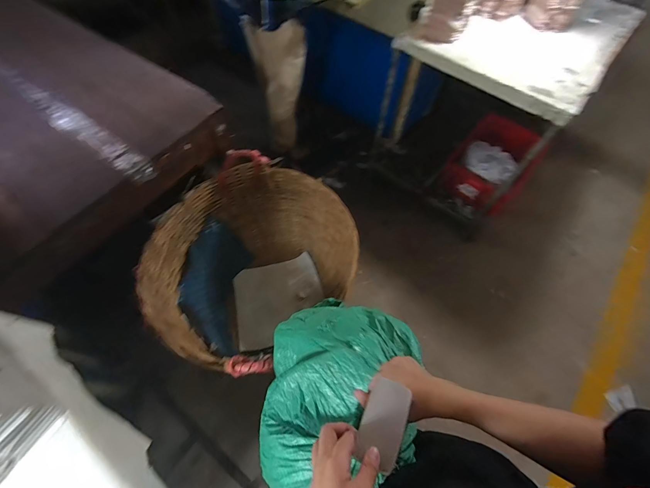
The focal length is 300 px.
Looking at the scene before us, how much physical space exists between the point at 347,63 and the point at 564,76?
1.087m

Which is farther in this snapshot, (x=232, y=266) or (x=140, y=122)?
(x=232, y=266)

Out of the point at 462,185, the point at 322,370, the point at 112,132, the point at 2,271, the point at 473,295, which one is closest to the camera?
the point at 322,370

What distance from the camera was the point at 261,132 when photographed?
206.7 centimetres

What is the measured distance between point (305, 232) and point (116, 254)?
0.810 metres

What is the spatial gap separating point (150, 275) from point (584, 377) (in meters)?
2.005

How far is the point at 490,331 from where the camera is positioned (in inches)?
59.64

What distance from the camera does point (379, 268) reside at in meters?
1.577

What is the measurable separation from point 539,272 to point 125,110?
2309 millimetres

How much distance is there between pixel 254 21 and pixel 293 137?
25.01 inches

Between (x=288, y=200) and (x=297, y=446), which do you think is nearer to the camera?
(x=297, y=446)

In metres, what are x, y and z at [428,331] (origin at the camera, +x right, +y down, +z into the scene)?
(0.523, 0.443, 1.522)

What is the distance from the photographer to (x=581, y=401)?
1.426 m

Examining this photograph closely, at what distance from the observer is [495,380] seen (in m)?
1.425

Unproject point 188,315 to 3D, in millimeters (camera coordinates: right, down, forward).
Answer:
(-533, 279, 1170)

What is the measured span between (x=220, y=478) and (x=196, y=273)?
2.731 feet

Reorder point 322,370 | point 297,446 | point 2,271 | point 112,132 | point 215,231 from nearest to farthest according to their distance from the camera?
point 297,446
point 322,370
point 2,271
point 112,132
point 215,231

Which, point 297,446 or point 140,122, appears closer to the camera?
point 297,446

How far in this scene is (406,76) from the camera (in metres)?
1.699

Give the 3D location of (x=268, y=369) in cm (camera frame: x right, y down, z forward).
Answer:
(-14.5, 32.3, 77.3)

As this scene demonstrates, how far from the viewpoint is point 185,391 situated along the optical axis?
4.120ft

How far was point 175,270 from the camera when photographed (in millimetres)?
1188

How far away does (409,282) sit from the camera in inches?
61.81
